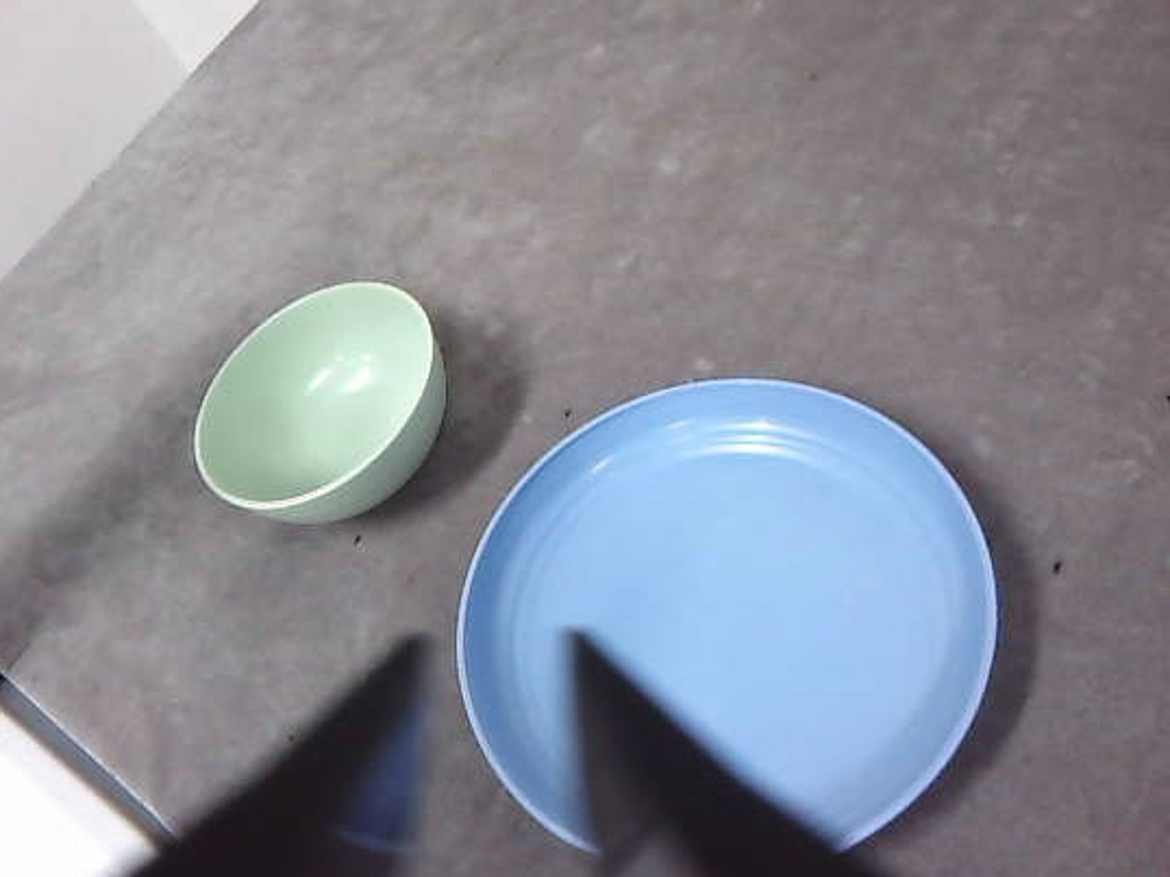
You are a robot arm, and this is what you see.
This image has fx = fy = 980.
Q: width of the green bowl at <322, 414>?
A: 0.131m
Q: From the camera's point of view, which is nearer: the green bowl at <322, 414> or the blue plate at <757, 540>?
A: the blue plate
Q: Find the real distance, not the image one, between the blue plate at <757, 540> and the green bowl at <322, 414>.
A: 0.255m
